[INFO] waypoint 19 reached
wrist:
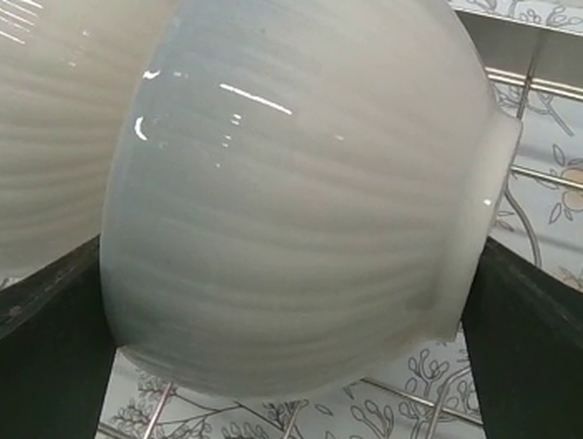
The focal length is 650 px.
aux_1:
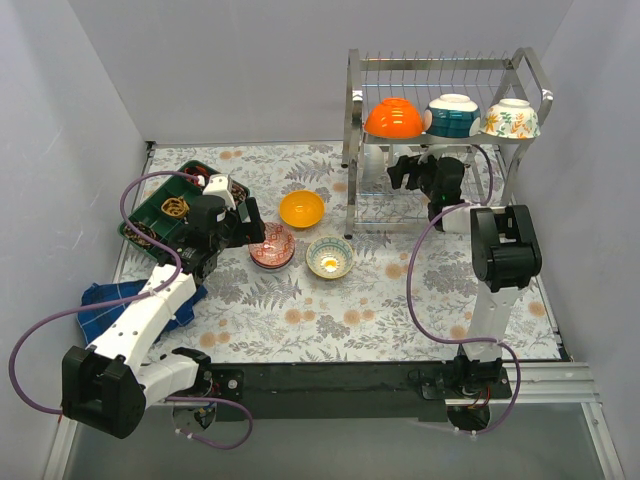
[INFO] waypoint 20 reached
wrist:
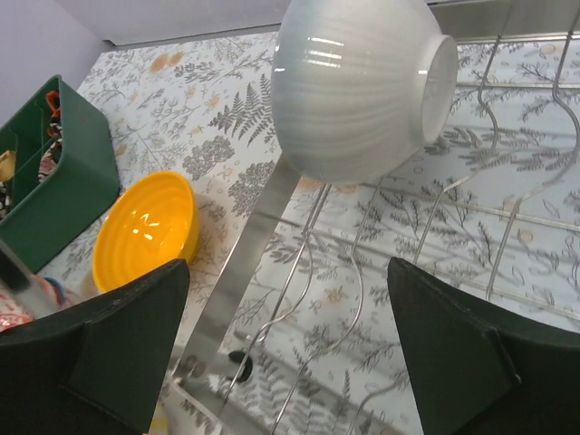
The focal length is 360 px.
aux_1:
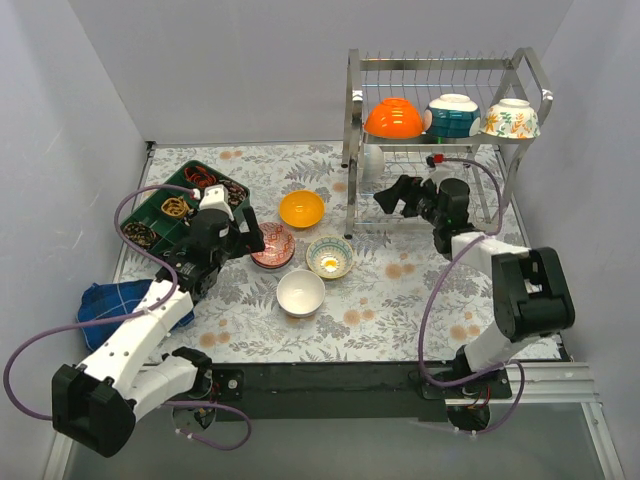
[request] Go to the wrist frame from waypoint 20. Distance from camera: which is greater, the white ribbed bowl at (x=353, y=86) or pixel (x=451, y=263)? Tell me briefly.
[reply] pixel (x=451, y=263)
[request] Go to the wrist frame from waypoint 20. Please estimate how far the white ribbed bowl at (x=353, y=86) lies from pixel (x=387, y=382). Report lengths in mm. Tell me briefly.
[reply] Just about 177 mm.
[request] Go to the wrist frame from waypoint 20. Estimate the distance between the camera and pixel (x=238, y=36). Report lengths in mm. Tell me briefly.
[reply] Estimated at 476 mm.
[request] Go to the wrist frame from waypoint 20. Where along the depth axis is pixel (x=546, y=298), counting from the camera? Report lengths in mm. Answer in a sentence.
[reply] It's 201 mm away.
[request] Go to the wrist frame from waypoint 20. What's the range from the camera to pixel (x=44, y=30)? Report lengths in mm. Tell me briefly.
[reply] 665 mm.
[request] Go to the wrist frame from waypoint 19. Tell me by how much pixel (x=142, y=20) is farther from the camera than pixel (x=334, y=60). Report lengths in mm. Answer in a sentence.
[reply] Pixel (x=142, y=20) is farther by 34 mm.
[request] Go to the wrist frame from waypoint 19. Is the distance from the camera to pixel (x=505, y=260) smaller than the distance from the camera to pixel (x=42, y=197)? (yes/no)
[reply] Yes
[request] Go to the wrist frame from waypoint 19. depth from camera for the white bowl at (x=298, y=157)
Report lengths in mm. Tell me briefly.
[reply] About 117 mm from the camera.
